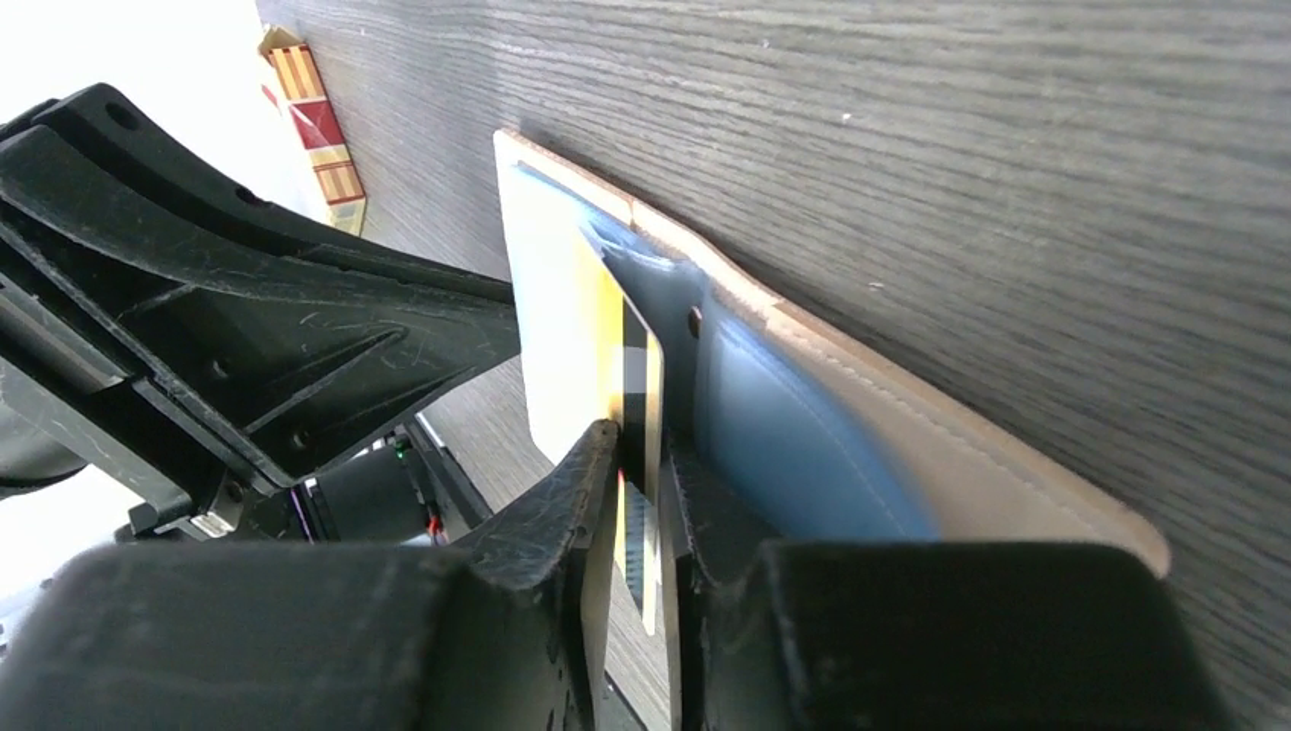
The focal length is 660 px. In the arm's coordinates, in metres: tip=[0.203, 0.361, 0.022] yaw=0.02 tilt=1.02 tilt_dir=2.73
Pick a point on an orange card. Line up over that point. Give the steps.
Orange card: at (602, 351)
Going straight down, the gripper lands at: (675, 426)
Error right in the picture ≈ -0.014 m
Error up in the picture ≈ 0.017 m
Picture right, in the arm's axes = (cos(yaw), sin(yaw)) = (cos(0.02), sin(0.02)) = (1.000, 0.020)
Picture up, in the arm's axes = (-sin(yaw), cos(yaw)) = (-0.020, 1.000)
Move = error right × picture right + error up × picture up = -0.014 × (1.000, 0.020) + 0.017 × (-0.020, 1.000) = (-0.014, 0.017) m
New position = tip + move = (0.203, 0.361) + (-0.014, 0.017) = (0.189, 0.378) m
Length of the move = √((-0.014)² + 0.017²) = 0.022 m
Lined up before the move (within 0.02 m)? 0.022 ≥ 0.02, so no
